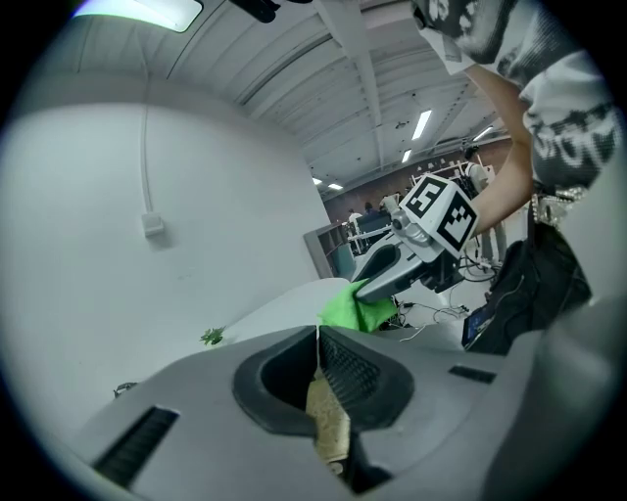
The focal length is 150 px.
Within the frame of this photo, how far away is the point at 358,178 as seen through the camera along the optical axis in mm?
4707

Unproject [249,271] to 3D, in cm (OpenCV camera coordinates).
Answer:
(-39.1, 12.1, 84.1)

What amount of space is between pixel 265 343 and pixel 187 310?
2.335 ft

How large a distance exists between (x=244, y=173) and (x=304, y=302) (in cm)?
101.7

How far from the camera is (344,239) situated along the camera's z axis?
2031mm

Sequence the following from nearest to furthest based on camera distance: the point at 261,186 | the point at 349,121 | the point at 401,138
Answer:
the point at 261,186 → the point at 349,121 → the point at 401,138

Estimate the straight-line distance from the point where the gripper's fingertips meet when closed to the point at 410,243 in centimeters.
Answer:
14.8

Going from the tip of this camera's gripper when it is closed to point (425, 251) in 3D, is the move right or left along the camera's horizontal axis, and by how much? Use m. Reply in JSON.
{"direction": "right", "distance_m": 0.121}

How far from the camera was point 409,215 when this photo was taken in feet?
0.539

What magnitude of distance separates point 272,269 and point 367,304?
2.912 feet

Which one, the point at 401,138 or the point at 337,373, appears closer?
the point at 337,373

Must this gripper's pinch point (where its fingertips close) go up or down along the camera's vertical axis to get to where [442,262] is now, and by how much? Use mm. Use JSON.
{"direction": "up", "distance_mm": 40}

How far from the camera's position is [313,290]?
760 mm

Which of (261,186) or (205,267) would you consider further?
(261,186)

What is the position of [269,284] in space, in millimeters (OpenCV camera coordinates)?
(-295, 218, 944)

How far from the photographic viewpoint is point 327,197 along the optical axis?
4.924 m

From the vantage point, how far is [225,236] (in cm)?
76.6

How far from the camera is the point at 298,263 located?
126.4 centimetres

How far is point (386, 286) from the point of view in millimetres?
173

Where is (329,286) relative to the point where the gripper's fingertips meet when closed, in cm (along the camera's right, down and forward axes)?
(6.8, 12.3, 62.2)

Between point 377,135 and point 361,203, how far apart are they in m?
2.334

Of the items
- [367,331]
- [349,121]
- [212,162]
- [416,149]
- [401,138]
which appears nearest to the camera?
[367,331]

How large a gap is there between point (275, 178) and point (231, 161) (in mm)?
470

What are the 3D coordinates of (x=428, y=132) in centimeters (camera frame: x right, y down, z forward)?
(322.9, -338.0, 286.9)

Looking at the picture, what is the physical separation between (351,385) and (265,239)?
1.032 meters

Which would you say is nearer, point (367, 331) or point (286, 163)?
point (367, 331)

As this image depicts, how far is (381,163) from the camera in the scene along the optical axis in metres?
4.272
